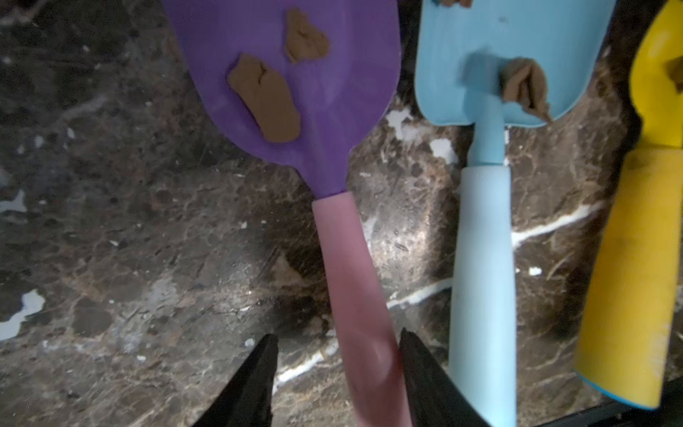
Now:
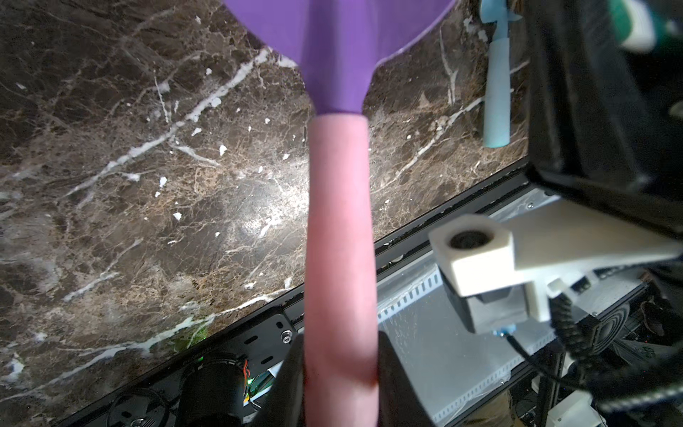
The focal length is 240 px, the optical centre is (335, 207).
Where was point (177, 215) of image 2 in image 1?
out of view
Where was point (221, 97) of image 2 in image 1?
out of view
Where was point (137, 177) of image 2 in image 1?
out of view
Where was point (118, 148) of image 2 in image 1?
out of view
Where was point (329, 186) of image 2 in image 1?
moved
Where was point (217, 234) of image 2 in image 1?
out of view
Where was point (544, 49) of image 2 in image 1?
moved
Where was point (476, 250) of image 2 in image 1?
out of view
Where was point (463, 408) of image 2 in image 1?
out of view
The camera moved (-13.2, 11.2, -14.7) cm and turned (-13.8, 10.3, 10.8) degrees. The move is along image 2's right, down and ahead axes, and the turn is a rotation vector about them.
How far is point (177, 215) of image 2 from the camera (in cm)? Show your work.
Match in image 1: out of view, so can't triangulate
Depth by eye ≈ 21.5 cm
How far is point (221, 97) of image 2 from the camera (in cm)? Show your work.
Match in image 1: out of view, so can't triangulate
Depth by eye ≈ 19.4 cm
